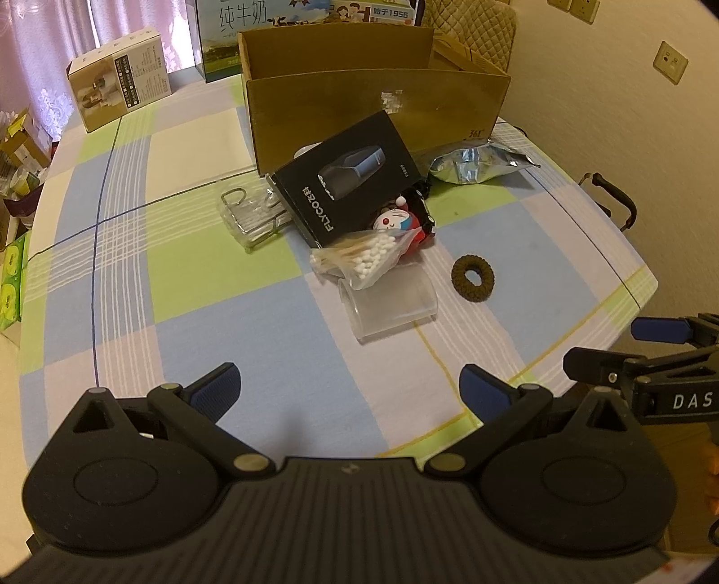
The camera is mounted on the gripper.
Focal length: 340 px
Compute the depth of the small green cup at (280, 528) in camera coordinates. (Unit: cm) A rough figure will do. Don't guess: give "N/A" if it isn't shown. N/A
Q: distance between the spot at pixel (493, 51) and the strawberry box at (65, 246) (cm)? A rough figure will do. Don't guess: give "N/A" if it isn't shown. N/A
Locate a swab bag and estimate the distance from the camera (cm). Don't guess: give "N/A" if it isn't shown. (360, 258), 26 cm
